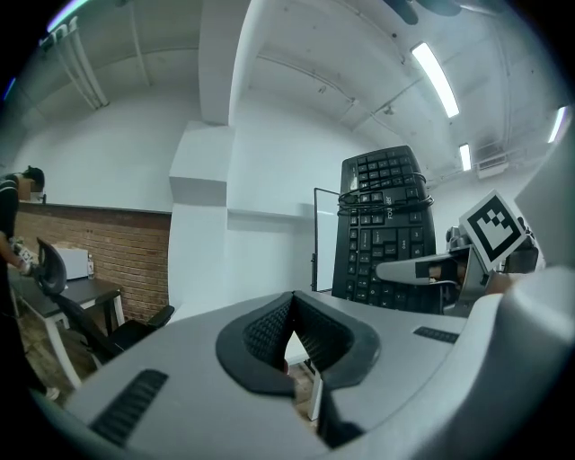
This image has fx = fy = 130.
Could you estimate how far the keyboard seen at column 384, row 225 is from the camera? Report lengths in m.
Roughly 0.186 meters.
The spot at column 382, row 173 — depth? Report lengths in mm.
Roughly 209 millimeters.
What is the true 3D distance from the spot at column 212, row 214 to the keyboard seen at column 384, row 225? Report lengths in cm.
Approximately 105.0 centimeters.
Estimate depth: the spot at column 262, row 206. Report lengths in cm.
Around 111.9 centimeters.
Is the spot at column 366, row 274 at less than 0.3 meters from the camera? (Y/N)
Y
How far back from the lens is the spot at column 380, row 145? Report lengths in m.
The depth is 2.056 meters.
